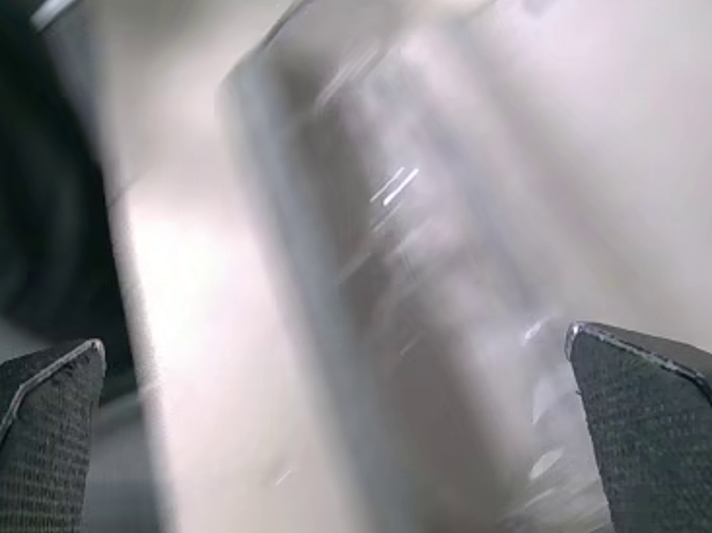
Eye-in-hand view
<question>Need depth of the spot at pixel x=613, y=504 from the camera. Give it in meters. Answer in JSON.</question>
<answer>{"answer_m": 0.093}</answer>
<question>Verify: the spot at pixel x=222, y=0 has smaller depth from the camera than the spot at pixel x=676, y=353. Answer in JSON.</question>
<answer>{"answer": false}</answer>
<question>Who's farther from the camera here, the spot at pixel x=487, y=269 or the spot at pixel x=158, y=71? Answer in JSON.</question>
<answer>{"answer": "spot at pixel x=158, y=71"}</answer>
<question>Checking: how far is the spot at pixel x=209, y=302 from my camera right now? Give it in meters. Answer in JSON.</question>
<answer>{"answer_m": 0.221}</answer>
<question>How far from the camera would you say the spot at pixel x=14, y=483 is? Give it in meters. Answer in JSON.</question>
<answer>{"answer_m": 0.066}</answer>
